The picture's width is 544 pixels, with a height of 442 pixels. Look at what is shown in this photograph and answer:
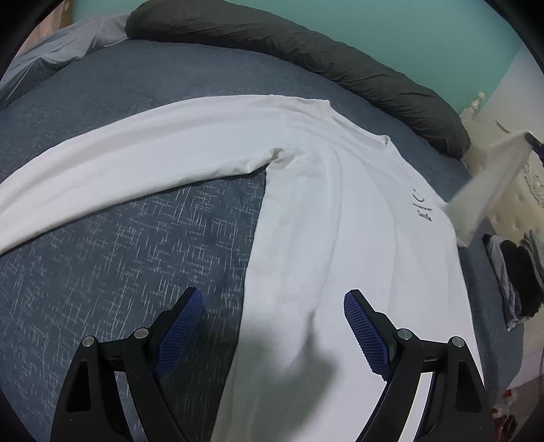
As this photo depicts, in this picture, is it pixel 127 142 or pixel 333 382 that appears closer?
pixel 333 382

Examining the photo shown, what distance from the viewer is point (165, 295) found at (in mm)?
137

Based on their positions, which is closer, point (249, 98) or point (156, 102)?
point (156, 102)

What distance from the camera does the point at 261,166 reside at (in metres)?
0.238

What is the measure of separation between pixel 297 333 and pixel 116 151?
25.1 centimetres

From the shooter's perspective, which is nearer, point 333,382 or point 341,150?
point 333,382

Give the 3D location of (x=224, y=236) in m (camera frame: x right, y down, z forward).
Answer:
(-0.041, 0.003, 0.181)

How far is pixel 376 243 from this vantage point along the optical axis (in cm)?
23.4

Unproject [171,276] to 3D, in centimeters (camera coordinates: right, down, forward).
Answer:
(-7.6, 3.3, 14.8)

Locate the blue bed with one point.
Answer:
(135, 245)

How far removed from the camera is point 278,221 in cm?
20.3

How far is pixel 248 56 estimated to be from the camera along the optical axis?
1.657 ft

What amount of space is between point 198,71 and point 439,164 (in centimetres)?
92.1

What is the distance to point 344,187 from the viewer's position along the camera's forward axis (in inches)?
10.54

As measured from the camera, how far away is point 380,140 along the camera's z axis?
1.451ft

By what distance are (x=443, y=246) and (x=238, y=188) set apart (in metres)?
0.374

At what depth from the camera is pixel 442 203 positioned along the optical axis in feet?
1.347

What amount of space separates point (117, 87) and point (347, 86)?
0.782 meters

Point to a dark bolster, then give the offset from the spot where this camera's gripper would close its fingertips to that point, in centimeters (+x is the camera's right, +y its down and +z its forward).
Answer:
(306, 57), offset (12.5, -67.0, 43.1)
